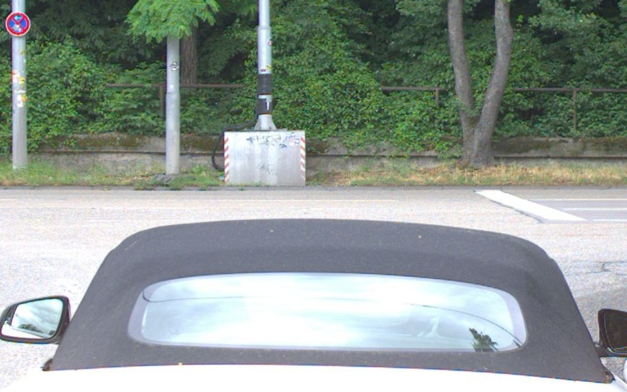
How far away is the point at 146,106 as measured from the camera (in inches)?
1615

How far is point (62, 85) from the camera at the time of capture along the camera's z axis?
41017 millimetres

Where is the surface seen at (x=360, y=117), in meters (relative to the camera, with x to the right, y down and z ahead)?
(0.87, -1.44, 41.25)

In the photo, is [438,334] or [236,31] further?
[236,31]

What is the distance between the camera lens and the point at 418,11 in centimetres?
4030

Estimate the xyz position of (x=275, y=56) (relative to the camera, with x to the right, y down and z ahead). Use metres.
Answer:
(-0.70, -2.53, 41.21)

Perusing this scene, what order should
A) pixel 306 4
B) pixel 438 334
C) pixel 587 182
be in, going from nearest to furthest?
pixel 438 334, pixel 587 182, pixel 306 4

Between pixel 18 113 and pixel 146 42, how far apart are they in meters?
3.01

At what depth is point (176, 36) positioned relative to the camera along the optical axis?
39.3 m

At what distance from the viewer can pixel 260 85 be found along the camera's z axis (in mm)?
41263

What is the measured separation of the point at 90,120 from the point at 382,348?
36.1 meters

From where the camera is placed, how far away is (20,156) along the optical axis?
4071 cm

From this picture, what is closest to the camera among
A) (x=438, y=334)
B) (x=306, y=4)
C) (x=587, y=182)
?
(x=438, y=334)

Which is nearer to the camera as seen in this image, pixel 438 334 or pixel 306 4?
pixel 438 334

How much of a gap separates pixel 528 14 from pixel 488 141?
493cm

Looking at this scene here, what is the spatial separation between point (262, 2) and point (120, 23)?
3.58 m

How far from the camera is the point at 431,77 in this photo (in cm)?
4179

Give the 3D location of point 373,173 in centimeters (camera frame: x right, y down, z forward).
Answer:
(108, -39, 4021)

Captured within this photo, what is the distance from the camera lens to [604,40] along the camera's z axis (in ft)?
135

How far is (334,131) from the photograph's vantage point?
41070mm

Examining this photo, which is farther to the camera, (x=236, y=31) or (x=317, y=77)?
(x=236, y=31)

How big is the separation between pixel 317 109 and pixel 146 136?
313cm

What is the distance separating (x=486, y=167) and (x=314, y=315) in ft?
114
